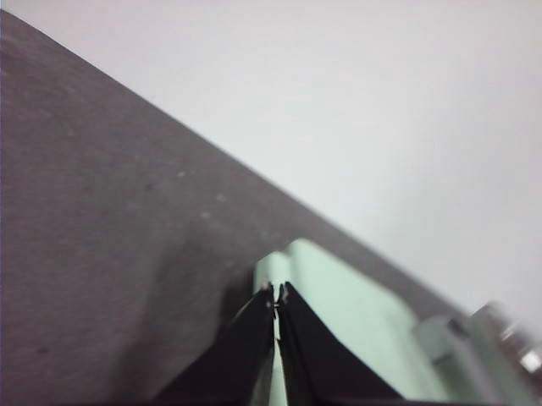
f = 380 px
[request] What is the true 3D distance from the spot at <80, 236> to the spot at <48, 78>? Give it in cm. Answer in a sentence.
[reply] The estimated distance from the spot at <48, 78> to the spot at <80, 236> is 30.0 cm.
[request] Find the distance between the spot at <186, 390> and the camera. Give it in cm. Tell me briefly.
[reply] The depth at the spot at <186, 390> is 6.9 cm.
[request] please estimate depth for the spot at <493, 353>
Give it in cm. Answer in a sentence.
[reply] The spot at <493, 353> lies at roughly 33.6 cm from the camera.
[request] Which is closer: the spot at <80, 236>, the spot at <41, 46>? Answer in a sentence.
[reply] Comparing how far the spot at <80, 236> and the spot at <41, 46> are from the camera, the nearer is the spot at <80, 236>.
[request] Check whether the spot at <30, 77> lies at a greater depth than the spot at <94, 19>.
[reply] no
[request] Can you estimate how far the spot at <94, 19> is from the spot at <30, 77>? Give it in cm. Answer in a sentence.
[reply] distance from the spot at <30, 77> to the spot at <94, 19> is roughly 18.8 cm
